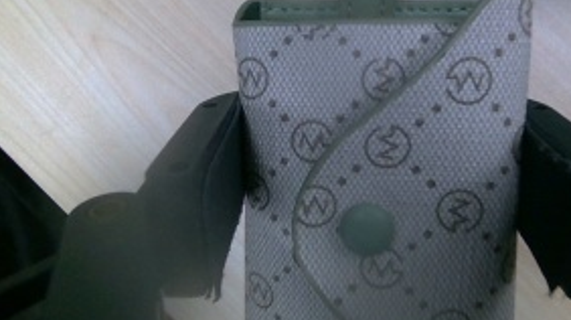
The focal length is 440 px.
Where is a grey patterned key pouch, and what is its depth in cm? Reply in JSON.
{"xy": [381, 75], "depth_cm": 7.3}
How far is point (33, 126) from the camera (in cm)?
19.3
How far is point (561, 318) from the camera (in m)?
0.175
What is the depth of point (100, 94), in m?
0.187
